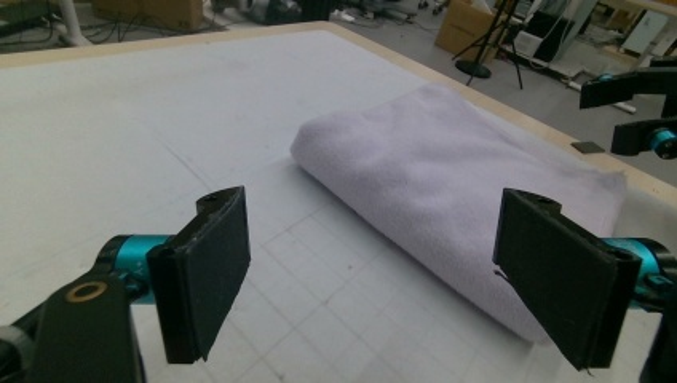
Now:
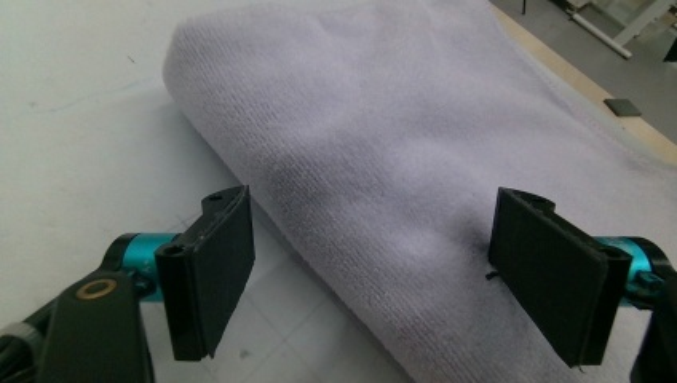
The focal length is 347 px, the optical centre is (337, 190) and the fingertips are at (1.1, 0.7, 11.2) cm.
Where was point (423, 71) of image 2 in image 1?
[420, 132]
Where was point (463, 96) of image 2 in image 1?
[445, 142]
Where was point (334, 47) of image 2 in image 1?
[373, 126]
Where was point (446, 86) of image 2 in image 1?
[434, 138]
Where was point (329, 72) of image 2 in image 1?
[372, 137]
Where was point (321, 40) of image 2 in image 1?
[366, 124]
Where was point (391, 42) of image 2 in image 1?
[401, 120]
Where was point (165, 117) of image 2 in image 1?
[291, 171]
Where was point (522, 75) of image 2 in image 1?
[485, 130]
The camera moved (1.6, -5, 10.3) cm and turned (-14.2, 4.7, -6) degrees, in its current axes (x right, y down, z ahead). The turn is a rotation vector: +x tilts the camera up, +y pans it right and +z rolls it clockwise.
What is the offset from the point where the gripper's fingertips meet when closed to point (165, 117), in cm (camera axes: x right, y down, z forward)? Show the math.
Same point in image 1: (291, 171)
Lens distortion: small
Corrected for the turn = (291, 171) rotated by (14.2, -4.7, 6) degrees = (266, 74)
Shift in x = 266 − 165 = 101 px
Pixels from centre = 266 − 337 = -71 px
Depth = (focal length × move right − pixels from centre × move ahead) / shift = (347 × 1.6 − (-71) × 10.3) / 101 = (555.2 − (-731.3)) / 101 = 1286.5 / 101 = 12.7 cm
Right of the camera = (x − centre x) × depth / focal length = (165 − 337) × 12.7 / 347 = -6.3 cm
Down from the camera = (y − centre y) × depth / focal length = (117 − 190) × 12.7 / 347 = -2.7 cm
From the fingertips = (right, down, depth) − fingertips = (-6.3, -2.7, 12.7) − (1.1, 0.7, 11.2) = (-7.4, -3.4, 1.5) cm
Would the fingertips close on that exact spot? no
